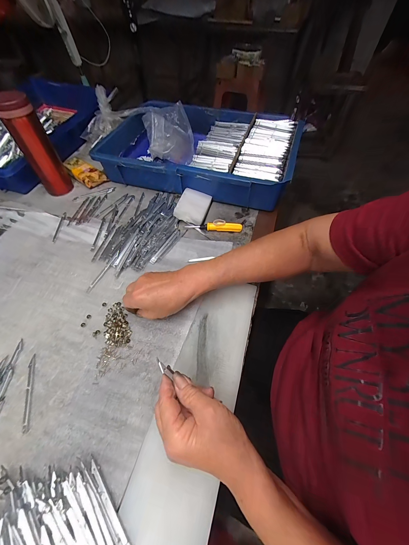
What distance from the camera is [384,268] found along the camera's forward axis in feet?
0.753

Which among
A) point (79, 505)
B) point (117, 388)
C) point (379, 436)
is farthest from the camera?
point (117, 388)

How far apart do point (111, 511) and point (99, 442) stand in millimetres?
64

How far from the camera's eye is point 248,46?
125.8 cm

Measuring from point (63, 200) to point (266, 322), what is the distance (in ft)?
1.688

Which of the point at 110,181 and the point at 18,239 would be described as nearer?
the point at 18,239

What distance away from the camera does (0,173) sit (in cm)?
46.1

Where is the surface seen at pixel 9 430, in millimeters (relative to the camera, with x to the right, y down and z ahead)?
(-239, 194, 280)

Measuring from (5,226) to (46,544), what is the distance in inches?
19.86

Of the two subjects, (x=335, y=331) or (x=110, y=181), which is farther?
(x=110, y=181)

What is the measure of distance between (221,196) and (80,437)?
17.68 inches

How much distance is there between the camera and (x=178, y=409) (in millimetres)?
220

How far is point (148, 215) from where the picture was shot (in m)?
0.481

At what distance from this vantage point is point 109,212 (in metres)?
0.493

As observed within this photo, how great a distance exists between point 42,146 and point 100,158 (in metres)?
0.103

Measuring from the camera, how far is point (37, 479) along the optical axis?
0.824ft

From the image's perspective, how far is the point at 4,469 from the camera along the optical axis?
0.254m

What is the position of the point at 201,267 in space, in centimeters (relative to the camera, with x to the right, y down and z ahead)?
(-0.4, -0.7, 31.9)

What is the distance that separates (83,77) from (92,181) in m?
1.482

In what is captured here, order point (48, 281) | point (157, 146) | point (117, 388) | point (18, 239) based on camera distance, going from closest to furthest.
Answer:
1. point (117, 388)
2. point (48, 281)
3. point (18, 239)
4. point (157, 146)

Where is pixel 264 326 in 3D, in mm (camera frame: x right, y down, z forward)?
(118, 106, 450)

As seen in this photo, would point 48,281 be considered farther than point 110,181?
No

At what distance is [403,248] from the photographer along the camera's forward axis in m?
0.209
